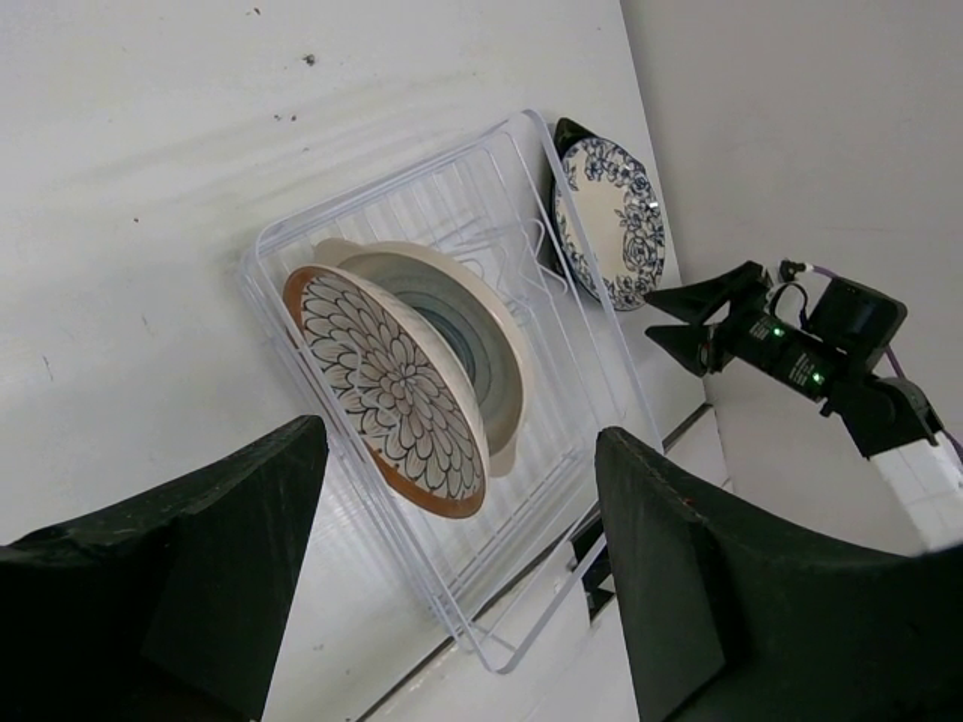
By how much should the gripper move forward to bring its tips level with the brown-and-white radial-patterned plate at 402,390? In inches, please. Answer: 7.1 inches forward.
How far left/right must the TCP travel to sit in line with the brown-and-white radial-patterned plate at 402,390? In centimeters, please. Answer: For the brown-and-white radial-patterned plate at 402,390: 5.4 centimeters left.
